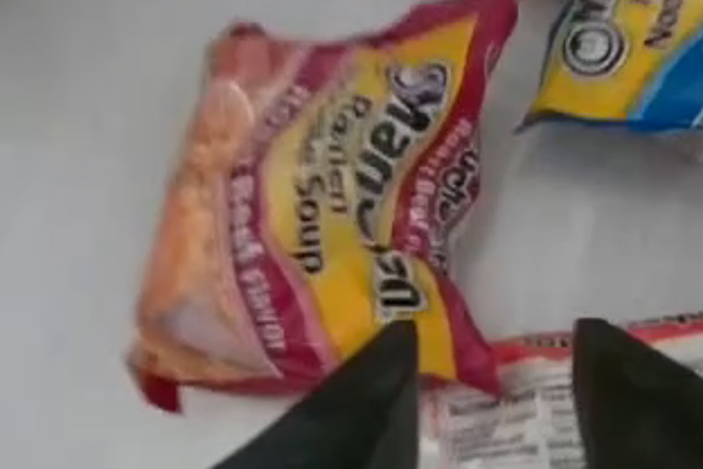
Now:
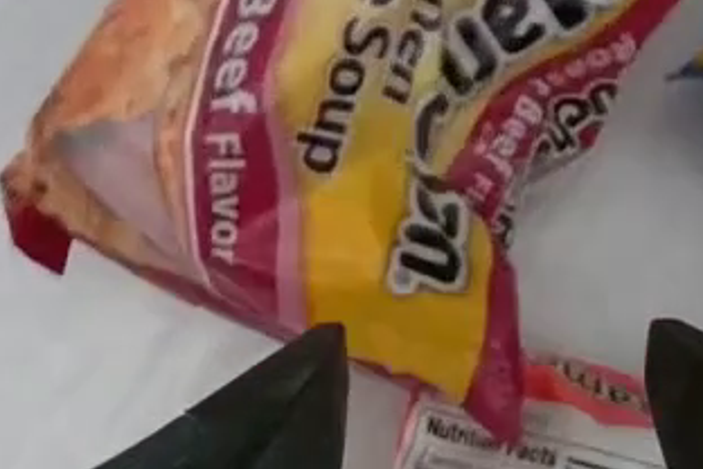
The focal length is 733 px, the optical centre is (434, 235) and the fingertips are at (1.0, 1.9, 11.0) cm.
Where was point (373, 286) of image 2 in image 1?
[370, 325]
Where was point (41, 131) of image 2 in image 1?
[145, 320]
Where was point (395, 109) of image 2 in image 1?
[342, 217]
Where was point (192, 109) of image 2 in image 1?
[228, 266]
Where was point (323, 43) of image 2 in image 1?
[287, 198]
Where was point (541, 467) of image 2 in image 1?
[528, 402]
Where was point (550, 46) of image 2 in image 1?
[417, 145]
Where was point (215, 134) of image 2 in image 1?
[245, 274]
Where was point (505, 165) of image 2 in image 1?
[422, 223]
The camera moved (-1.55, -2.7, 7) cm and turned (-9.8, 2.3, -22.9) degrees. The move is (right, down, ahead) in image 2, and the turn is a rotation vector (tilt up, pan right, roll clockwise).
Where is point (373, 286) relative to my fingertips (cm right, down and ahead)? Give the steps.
In image 1: (370, 325)
Lens distortion: small
With the camera's turn undone = (370, 325) rotated by (9.8, -2.3, 22.9) degrees = (336, 165)
Disparity in y = 165 - 286 = -121 px
Pixels from centre = 165 - 235 = -70 px
Depth = (focal length * move down - pixels from centre * move ahead) / disparity = (733 * (-2.7) - (-70) * 7) / (-121) = (-1979.1 - (-490)) / (-121) = -1489.1 / (-121) = 12.3 cm
Right of the camera = (x - centre x) * depth / focal length = (373 - 434) * 12.3 / 733 = -1.0 cm
Down from the camera = (y - centre y) * depth / focal length = (286 - 235) * 12.3 / 733 = 0.9 cm
Offset = (right, down, depth) - fingertips = (-1.0, 0.9, 12.3) - (1.0, 1.9, 11.0) = (-2.0, -1.0, 1.3) cm
Between the fingers? no
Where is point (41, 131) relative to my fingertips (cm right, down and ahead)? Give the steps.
In image 1: (145, 320)
Lens distortion: small
With the camera's turn undone = (145, 320) rotated by (9.8, -2.3, 22.9) degrees = (123, 70)
Disparity in x = 123 - 41 = 82 px
Pixels from centre = 123 - 434 = -311 px
Depth = (focal length * move right - pixels from centre * move ahead) / disparity = (733 * (-1.55) - (-311) * 7) / 82 = (-1136.15 - (-2177)) / 82 = 1040.85 / 82 = 12.7 cm
Right of the camera = (x - centre x) * depth / focal length = (41 - 434) * 12.7 / 733 = -6.8 cm
Down from the camera = (y - centre y) * depth / focal length = (131 - 235) * 12.7 / 733 = -1.8 cm
Offset = (right, down, depth) - fingertips = (-6.8, -1.8, 12.7) - (1.0, 1.9, 11.0) = (-7.8, -3.7, 1.7) cm
Between the fingers? no
